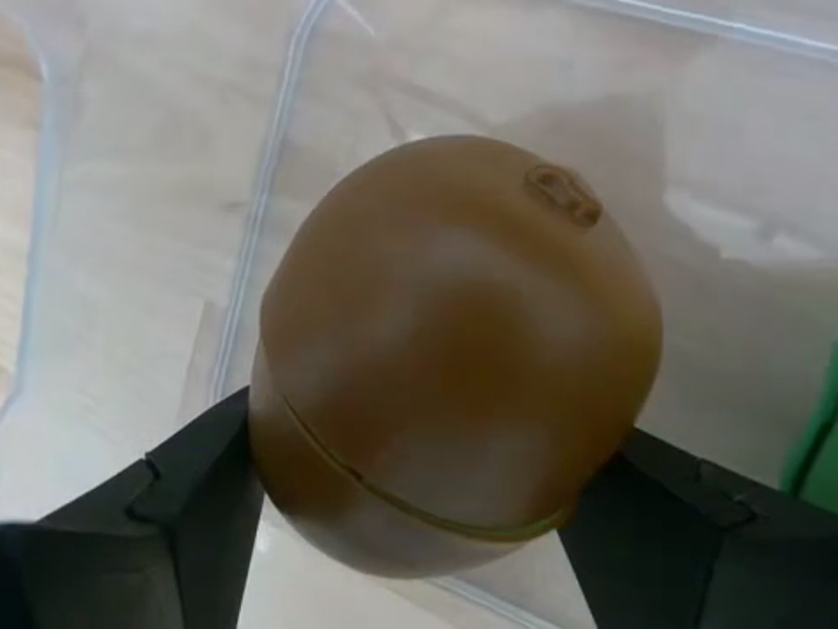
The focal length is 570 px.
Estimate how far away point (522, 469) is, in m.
0.068
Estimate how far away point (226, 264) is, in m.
0.124
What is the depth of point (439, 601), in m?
0.127
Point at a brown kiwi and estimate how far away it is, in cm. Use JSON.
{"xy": [456, 359], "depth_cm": 6.5}
